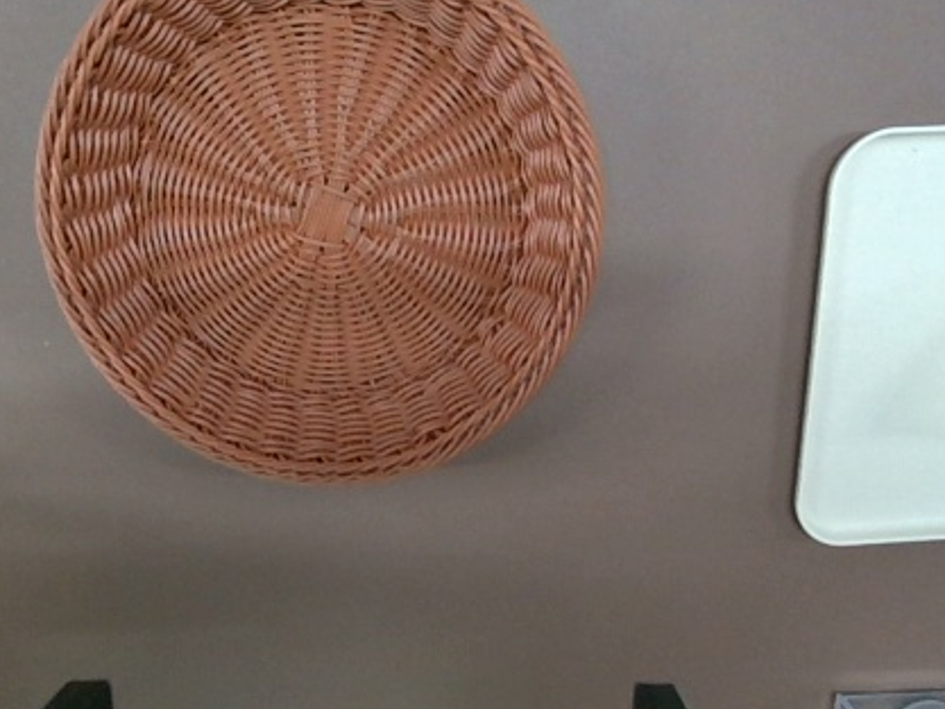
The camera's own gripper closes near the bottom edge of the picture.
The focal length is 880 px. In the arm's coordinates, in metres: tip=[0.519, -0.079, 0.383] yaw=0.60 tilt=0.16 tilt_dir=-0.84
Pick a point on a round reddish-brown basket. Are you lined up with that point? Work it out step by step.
Round reddish-brown basket: pixel (320, 171)
Where the gripper would land: (407, 304)
Gap right in the image ≈ -0.047 m
Gap up in the image ≈ 0.076 m
Image right, in the arm's axes = (cos(yaw), sin(yaw)) = (cos(0.60), sin(0.60)) = (0.825, 0.565)
Image up, in the arm's axes = (-sin(yaw), cos(yaw)) = (-0.565, 0.825)
Move = gap right · image right + gap up · image up = -0.047 · (0.825, 0.565) + 0.076 · (-0.565, 0.825) = (-0.082, 0.036) m
Goal = tip + move = (0.519, -0.079) + (-0.082, 0.036) = (0.437, -0.043) m
Length of the move = √((-0.082)² + 0.036²) = 0.090 m
Lined up (within 0.02 m)? 0.090 ≥ 0.02, so no
